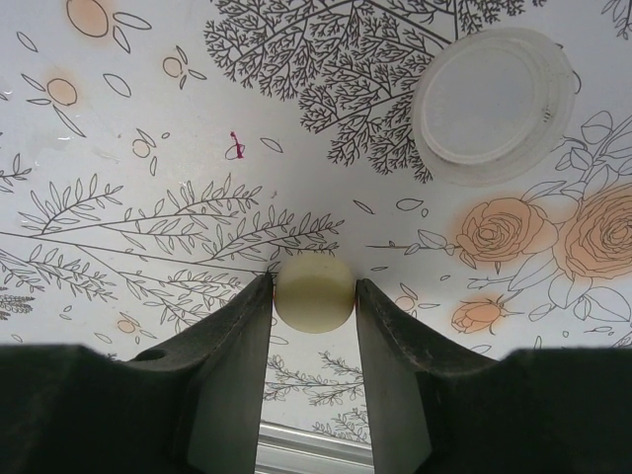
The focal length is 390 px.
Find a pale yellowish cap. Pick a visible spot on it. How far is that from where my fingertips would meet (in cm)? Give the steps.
Where the fingertips would meet: at (313, 285), depth ≈ 14.9 cm
Pale yellowish cap: at (314, 292), depth ≈ 13.7 cm
Forward = object depth - fingertip depth = 13.7 - 14.9 = -1.2 cm
Right of the fingertips ≈ 0.1 cm
Down from the fingertips ≈ 0.1 cm
Total distance = √(forward² + right² + down²) = √((-1.2)² + 0.1² + 0.1²) = 1.2 cm
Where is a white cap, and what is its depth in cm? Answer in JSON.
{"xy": [494, 104], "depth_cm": 11.2}
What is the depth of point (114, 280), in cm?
15.3
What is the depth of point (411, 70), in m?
0.109
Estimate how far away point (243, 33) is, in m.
0.106
